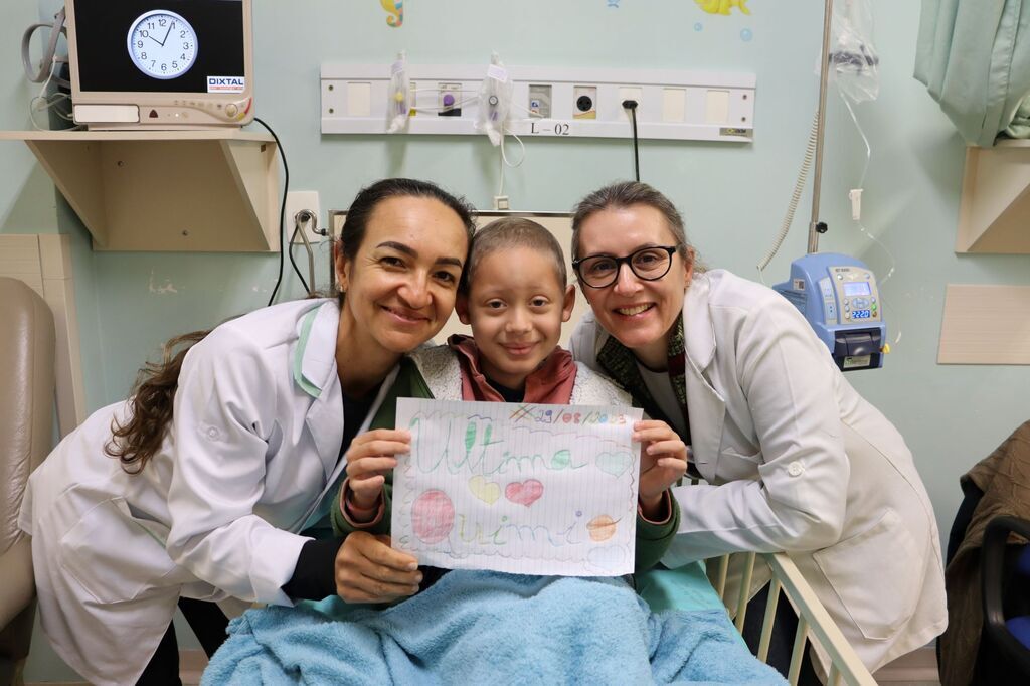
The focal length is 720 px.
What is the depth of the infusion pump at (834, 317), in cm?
160.4
